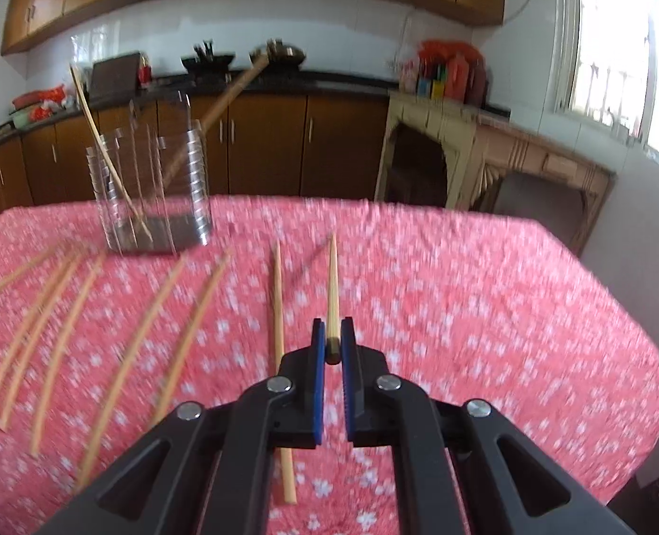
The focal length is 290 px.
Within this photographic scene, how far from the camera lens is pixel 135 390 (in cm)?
16.6

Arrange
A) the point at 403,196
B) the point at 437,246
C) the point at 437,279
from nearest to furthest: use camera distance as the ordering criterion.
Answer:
1. the point at 437,279
2. the point at 437,246
3. the point at 403,196

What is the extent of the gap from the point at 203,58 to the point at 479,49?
178.9 centimetres

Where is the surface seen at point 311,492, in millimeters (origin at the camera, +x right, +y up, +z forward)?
(-11, -135, 136)

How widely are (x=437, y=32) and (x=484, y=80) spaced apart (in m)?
0.511

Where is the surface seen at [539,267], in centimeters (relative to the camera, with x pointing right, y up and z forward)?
(33.3, -0.3, 37.6)

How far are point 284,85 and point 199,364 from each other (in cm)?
134.6

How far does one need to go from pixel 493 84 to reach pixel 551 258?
64.85 inches

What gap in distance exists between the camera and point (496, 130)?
600mm

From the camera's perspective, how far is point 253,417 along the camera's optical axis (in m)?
0.063

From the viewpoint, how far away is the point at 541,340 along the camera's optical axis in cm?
24.9

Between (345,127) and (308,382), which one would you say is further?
(345,127)

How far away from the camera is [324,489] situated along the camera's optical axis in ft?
0.454

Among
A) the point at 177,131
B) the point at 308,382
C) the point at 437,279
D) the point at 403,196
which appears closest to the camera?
the point at 308,382

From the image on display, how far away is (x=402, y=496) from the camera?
4.3cm

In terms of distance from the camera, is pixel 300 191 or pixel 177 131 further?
pixel 300 191

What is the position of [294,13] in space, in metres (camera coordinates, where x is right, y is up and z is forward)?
(-0.225, 1.581, 1.290)

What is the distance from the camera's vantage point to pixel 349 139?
1350mm

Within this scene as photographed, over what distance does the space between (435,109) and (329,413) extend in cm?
91.5

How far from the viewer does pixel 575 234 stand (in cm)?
90.9

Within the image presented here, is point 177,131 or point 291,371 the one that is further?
point 177,131

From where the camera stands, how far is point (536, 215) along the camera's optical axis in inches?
48.78

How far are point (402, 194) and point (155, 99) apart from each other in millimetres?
1257
